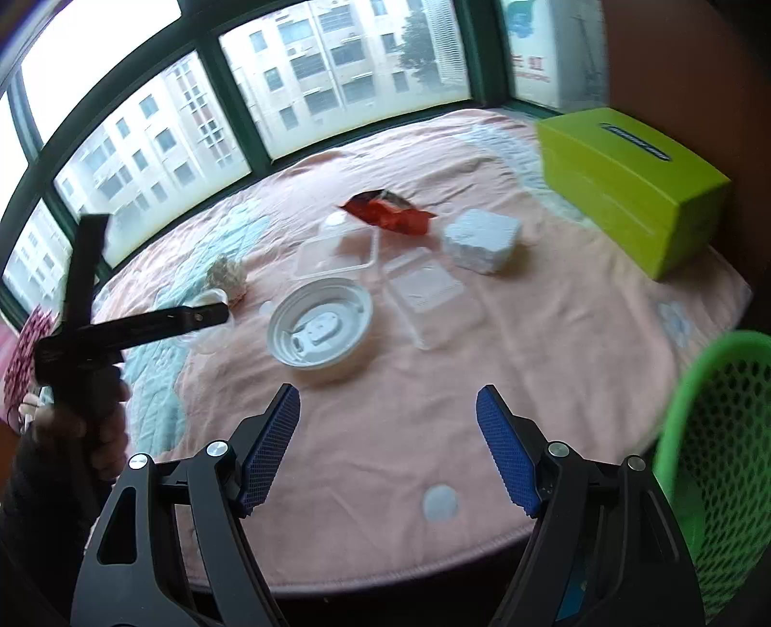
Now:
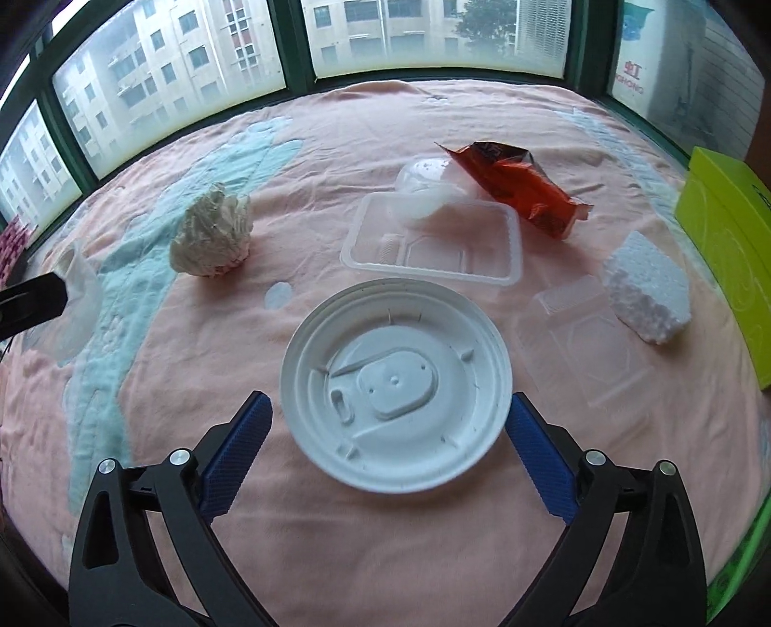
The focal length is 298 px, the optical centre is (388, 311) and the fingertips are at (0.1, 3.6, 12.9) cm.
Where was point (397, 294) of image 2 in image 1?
[319, 288]
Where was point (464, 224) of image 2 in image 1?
[358, 244]
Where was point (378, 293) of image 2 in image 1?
[310, 290]
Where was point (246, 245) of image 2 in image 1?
[244, 286]
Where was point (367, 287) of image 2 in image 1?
[304, 288]
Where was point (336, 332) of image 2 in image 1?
[293, 314]
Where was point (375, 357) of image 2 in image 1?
[312, 319]
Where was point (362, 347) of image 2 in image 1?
[306, 317]
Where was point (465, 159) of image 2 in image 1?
[348, 208]
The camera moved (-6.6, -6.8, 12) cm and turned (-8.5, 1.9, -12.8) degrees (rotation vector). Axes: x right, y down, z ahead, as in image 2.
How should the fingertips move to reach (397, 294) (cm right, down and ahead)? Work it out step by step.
In image 1: (319, 288)
Lens distortion: small
With the camera's turn undone = (319, 288) rotated by (8.5, -1.9, 12.8) degrees = (319, 226)
Shift in x = 319 - 397 = -78 px
Pixels from centre = 319 - 388 = -69 px
Depth = (focal length * move right - pixels from centre * move ahead) / shift = (298 * (-6.6) - (-69) * 12) / (-78) = (-1966.8 - (-828)) / (-78) = -1138.8 / (-78) = 14.6 cm
Right of the camera = (x - centre x) * depth / focal length = (397 - 388) * 14.6 / 298 = 0.4 cm
Down from the camera = (y - centre y) * depth / focal length = (294 - 311) * 14.6 / 298 = -0.8 cm
From the fingertips = (right, down, depth) - fingertips = (0.4, -0.8, 14.6) - (0.1, 3.6, 12.9) = (0.3, -4.4, 1.7) cm
Between the fingers? no
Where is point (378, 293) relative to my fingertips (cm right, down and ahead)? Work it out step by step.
In image 1: (310, 290)
Lens distortion: small
With the camera's turn undone = (310, 290) rotated by (8.5, -1.9, 12.8) degrees = (309, 226)
Shift in x = 309 - 378 = -69 px
Pixels from centre = 309 - 388 = -79 px
Depth = (focal length * move right - pixels from centre * move ahead) / shift = (298 * (-6.6) - (-79) * 12) / (-69) = (-1966.8 - (-948)) / (-69) = -1018.8 / (-69) = 14.8 cm
Right of the camera = (x - centre x) * depth / focal length = (378 - 388) * 14.8 / 298 = -0.5 cm
Down from the camera = (y - centre y) * depth / focal length = (293 - 311) * 14.8 / 298 = -0.9 cm
From the fingertips = (right, down, depth) - fingertips = (-0.5, -0.9, 14.8) - (0.1, 3.6, 12.9) = (-0.6, -4.5, 1.9) cm
Between the fingers? no
